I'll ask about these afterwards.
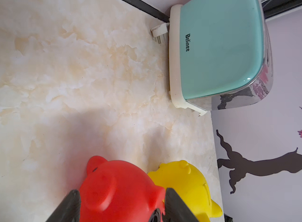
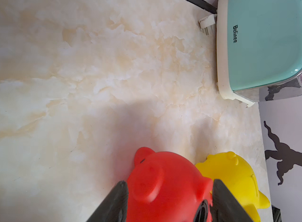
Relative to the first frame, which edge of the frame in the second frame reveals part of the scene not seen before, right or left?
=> Left.
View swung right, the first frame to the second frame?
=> No.
